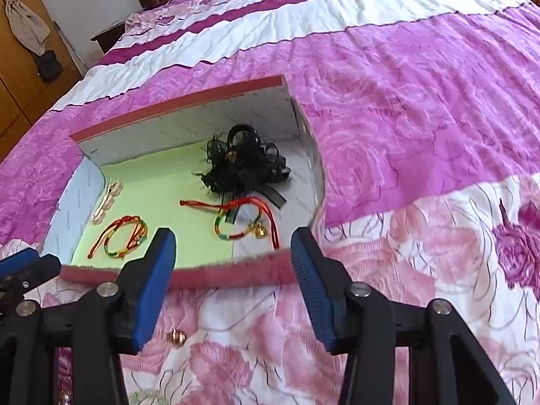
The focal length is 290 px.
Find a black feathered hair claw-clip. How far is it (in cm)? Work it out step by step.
Pixel: (245, 164)
Edges: (207, 155), (290, 172)
Size in the image = √((290 − 207)² + (172 − 155)²) = 85 px
Real size ≈ 7.9 cm
Distance from the camera = focal length × real size ÷ size in the image = 290 × 7.9 ÷ 85 = 27.0 cm
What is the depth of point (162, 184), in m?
0.326
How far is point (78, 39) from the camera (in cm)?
210.2
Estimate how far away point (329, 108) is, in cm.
32.1
